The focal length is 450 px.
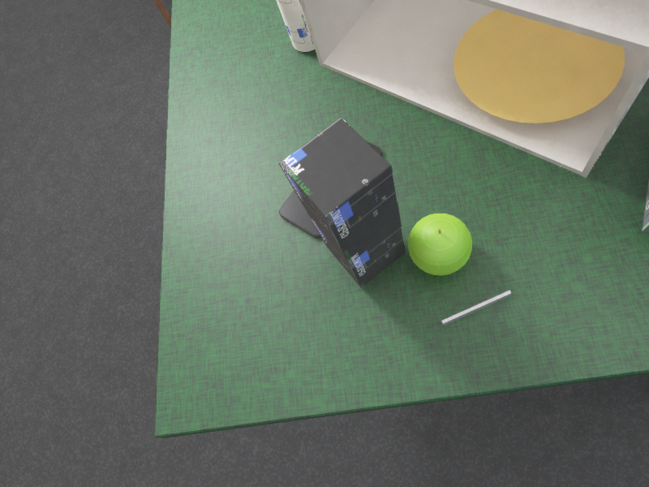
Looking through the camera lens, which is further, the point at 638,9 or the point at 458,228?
the point at 458,228

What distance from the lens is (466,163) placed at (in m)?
0.584

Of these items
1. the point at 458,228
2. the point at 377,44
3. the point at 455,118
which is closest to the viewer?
the point at 458,228

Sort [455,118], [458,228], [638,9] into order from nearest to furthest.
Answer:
[638,9] < [458,228] < [455,118]

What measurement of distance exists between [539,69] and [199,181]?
493 millimetres

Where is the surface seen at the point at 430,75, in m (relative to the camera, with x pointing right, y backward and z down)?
(0.149, -0.641, -0.237)

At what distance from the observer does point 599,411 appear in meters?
1.106

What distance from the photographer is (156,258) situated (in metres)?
1.562

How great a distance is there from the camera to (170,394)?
21.79 inches

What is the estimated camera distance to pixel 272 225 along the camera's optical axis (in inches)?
24.12

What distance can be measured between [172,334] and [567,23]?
543 millimetres

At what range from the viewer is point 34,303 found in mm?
1605

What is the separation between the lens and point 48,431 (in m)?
1.407

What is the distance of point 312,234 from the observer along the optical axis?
586 millimetres

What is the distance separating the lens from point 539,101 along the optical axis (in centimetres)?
58.2

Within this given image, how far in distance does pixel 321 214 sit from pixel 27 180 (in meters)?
1.909

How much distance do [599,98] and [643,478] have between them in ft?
3.121

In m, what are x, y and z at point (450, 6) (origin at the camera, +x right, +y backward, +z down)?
(0.189, -0.681, -0.354)

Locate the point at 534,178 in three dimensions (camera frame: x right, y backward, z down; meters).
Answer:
(0.256, -0.556, -0.079)

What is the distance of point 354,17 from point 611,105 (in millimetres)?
382

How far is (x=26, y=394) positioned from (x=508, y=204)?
5.241ft
